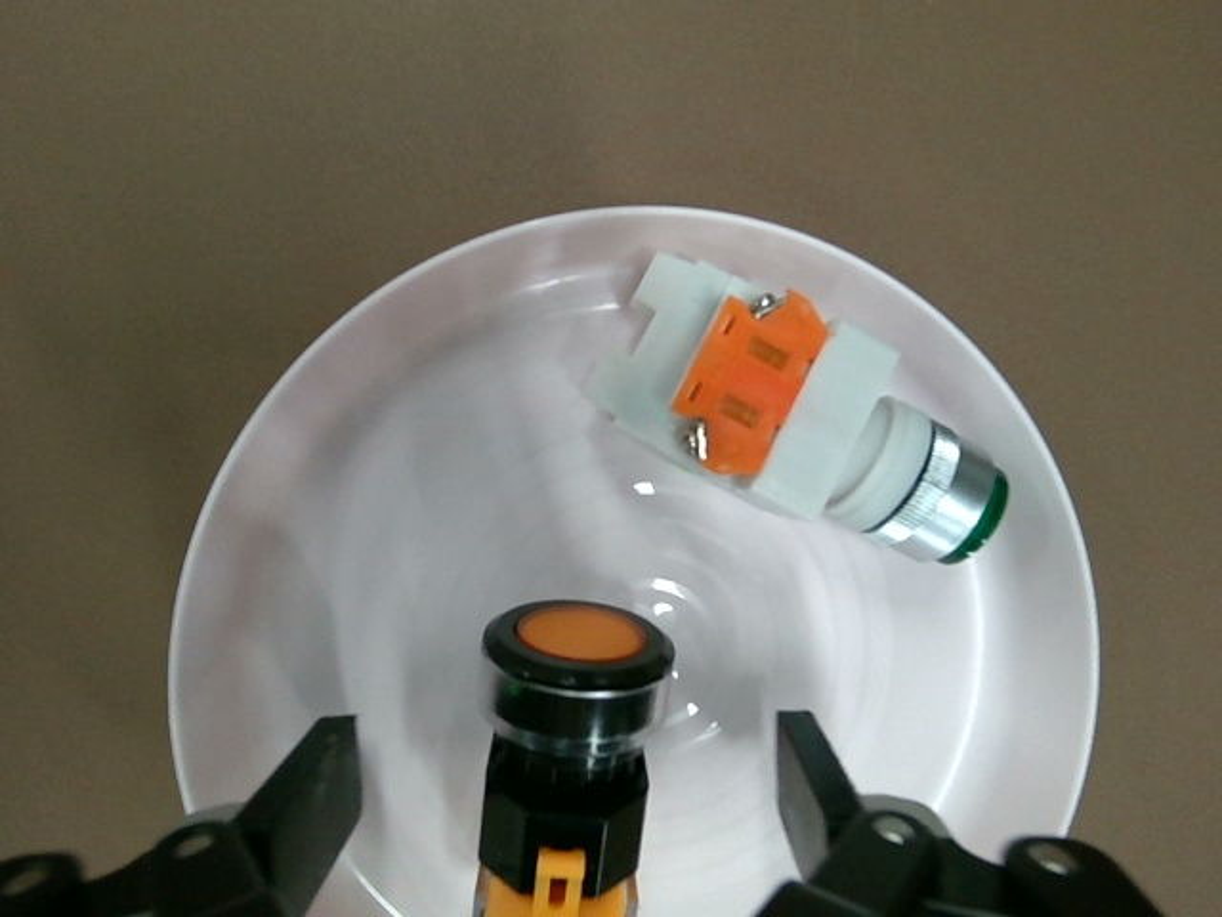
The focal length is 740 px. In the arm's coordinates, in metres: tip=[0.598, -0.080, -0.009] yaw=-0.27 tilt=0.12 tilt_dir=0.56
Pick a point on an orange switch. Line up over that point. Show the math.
Orange switch: pixel (569, 736)
Where the gripper would land: (567, 730)
Error right in the image ≈ 0.000 m
Error up in the image ≈ 0.016 m
Image right, in the arm's axes = (cos(yaw), sin(yaw)) = (cos(-0.27), sin(-0.27)) = (0.964, -0.267)
Image up, in the arm's axes = (-sin(yaw), cos(yaw)) = (0.267, 0.964)
Move = error right * image right + error up * image up = 0.000 * (0.964, -0.267) + 0.016 * (0.267, 0.964) = (0.004, 0.015) m
New position = tip + move = (0.598, -0.080) + (0.004, 0.015) = (0.602, -0.065) m
Distance to move = sqrt(0.004^2 + 0.015^2) = 0.016 m
Lined up before the move (within 0.02 m)? 0.016 < 0.02, so yes
